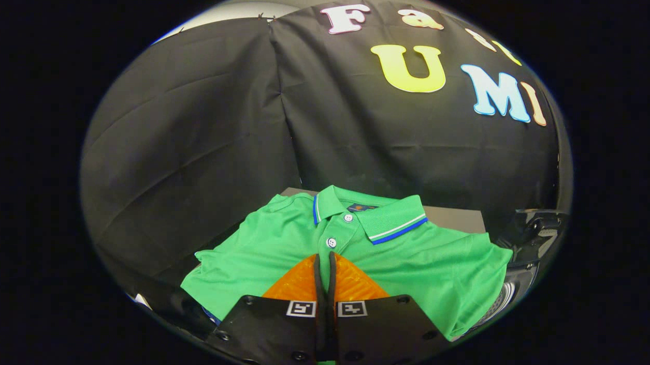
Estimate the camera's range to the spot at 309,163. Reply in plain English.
In this image, the depth of the spot at 309,163 is roughly 33.0 inches.

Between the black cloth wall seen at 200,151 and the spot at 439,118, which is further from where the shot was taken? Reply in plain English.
Given the spot at 439,118 and the black cloth wall seen at 200,151, the farther one from the lens is the spot at 439,118.

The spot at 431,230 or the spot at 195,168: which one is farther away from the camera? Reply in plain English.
In this photo, of the spot at 431,230 and the spot at 195,168, the more distant one is the spot at 195,168.

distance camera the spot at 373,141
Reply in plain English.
Looking through the camera, the spot at 373,141 is about 29.0 inches away.

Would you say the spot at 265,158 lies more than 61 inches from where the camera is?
No

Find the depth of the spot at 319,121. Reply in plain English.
The spot at 319,121 is at a depth of 28.8 inches.

